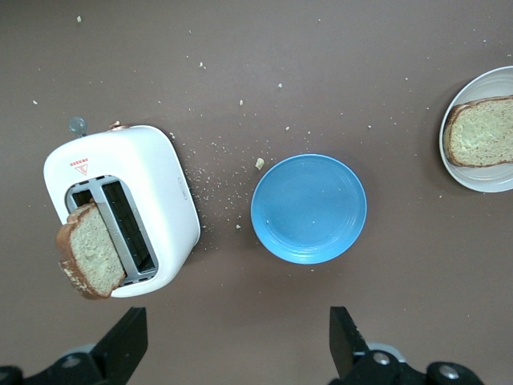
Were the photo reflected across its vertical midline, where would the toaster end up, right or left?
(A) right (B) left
(A)
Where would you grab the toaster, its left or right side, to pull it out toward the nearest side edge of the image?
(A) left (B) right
(A)
